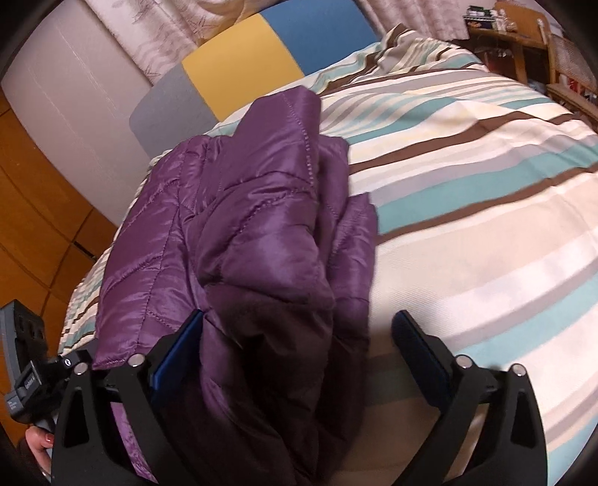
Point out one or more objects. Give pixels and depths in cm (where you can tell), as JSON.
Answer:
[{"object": "jacket", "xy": [239, 232]}, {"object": "bed cover", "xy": [467, 194], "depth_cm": 12.9}]

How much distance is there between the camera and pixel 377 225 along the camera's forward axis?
0.152 meters

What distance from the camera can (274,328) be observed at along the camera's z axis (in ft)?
0.276

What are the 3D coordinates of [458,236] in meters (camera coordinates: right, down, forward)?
(0.099, -0.009, 0.118)

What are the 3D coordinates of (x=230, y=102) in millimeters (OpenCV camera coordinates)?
(-286, -614, 780)

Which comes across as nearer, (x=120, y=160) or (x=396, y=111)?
(x=396, y=111)

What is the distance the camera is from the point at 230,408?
0.076 m

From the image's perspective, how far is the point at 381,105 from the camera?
237 millimetres

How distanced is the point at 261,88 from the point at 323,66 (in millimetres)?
275

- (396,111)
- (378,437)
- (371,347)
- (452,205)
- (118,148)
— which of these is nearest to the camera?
(378,437)

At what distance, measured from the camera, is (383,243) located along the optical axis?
14.2 cm

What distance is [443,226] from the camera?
0.417 ft

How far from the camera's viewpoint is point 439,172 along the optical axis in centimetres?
15.2

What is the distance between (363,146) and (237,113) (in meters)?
0.788

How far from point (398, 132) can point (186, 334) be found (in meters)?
0.253

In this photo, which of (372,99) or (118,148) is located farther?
(118,148)

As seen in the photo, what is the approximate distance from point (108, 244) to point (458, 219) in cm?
204.3

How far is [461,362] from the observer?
0.202 feet
